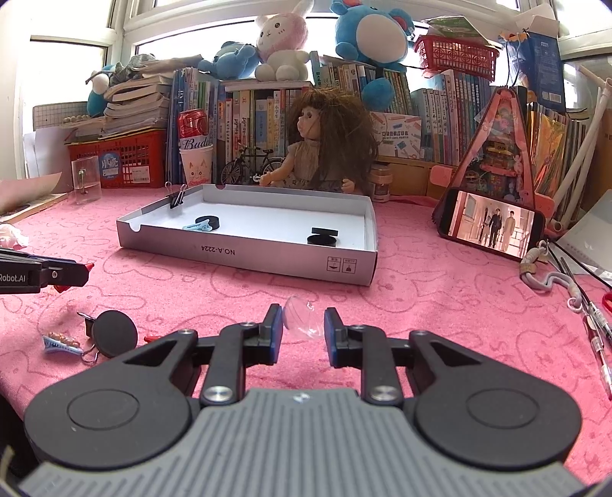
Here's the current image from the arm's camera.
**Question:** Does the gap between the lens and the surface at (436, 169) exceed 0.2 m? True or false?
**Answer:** True.

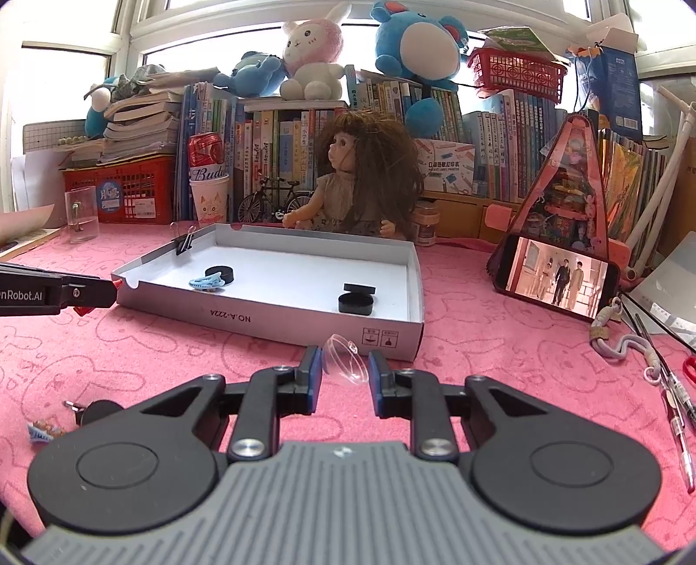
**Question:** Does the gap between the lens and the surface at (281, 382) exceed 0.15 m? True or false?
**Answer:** False.

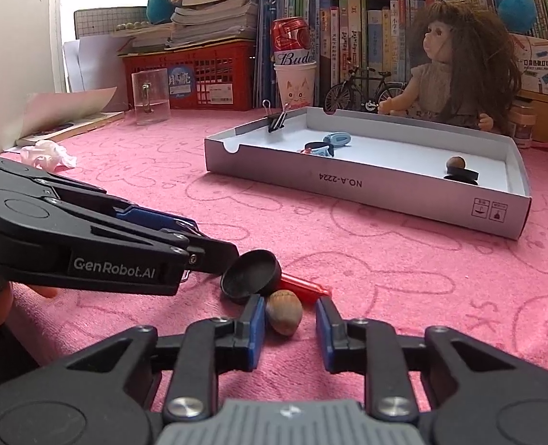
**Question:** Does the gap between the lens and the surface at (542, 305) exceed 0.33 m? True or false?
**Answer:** False.

